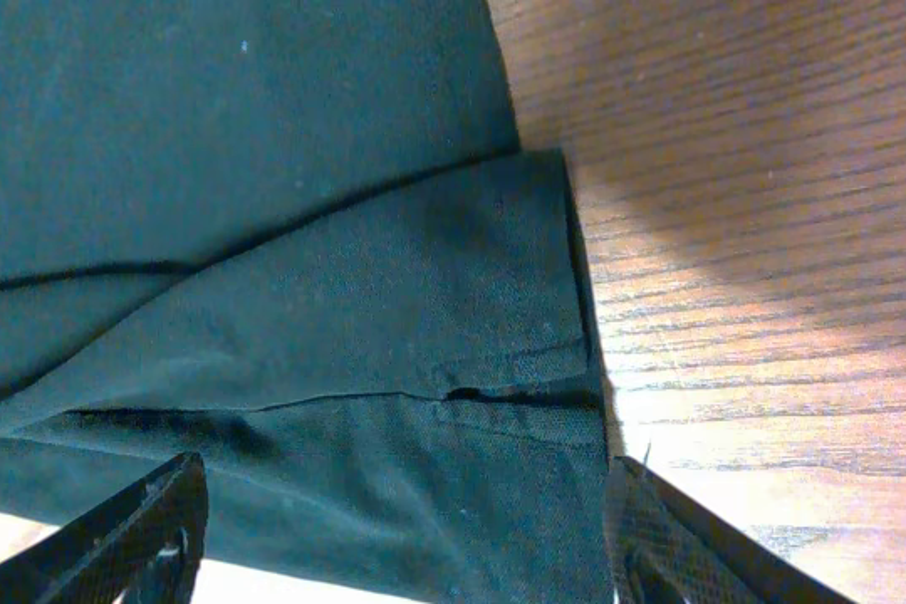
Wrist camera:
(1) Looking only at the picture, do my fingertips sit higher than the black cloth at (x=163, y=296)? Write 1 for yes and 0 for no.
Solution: 0.
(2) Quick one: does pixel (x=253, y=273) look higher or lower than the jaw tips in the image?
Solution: Pixel (x=253, y=273) is higher in the image.
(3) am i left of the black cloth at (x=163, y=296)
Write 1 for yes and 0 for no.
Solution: 0
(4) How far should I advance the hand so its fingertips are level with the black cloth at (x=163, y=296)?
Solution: 11.5 centimetres along the approach axis.
